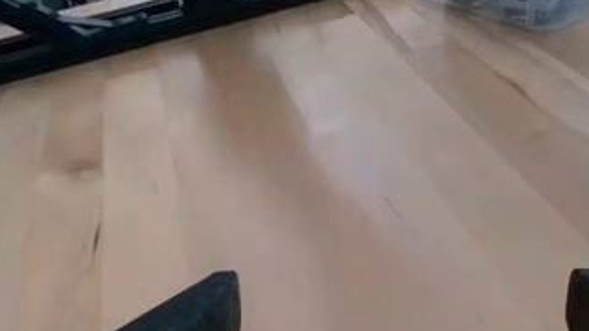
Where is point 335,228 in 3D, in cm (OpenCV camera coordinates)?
(2.3, 3.5, 32.5)

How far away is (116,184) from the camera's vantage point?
0.405 metres

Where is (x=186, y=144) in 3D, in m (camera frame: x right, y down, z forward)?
(-0.075, -0.014, 0.432)

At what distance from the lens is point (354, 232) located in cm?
31.9

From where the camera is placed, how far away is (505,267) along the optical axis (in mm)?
277

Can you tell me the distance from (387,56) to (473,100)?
10.3cm

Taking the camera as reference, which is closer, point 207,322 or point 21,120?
point 207,322

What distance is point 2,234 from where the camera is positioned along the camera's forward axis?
15.02 inches

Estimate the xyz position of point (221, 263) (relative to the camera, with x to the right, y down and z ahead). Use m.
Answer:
(-0.038, 0.053, 0.320)

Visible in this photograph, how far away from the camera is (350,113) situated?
1.391ft

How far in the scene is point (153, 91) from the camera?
0.517 m

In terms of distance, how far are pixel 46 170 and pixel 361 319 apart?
27.4cm

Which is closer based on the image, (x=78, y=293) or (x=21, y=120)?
(x=78, y=293)

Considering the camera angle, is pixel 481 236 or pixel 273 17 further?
pixel 273 17

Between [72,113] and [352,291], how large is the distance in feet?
1.064

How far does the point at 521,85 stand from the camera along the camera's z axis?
0.412m

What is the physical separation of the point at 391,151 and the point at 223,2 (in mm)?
306

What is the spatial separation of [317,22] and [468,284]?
36.4 centimetres

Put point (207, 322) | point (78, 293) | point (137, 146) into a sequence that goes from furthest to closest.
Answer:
1. point (137, 146)
2. point (78, 293)
3. point (207, 322)

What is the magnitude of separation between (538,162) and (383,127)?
0.106m

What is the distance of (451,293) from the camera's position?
27.1cm

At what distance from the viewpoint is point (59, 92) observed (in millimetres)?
549

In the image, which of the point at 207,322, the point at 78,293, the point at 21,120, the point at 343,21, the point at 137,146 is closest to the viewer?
the point at 207,322
